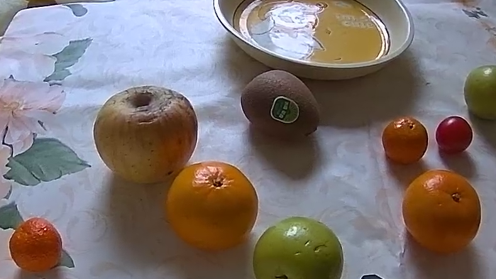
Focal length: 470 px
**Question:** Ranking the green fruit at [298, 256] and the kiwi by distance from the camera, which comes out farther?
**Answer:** The kiwi

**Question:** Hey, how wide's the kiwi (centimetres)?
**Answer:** 5.8 centimeters

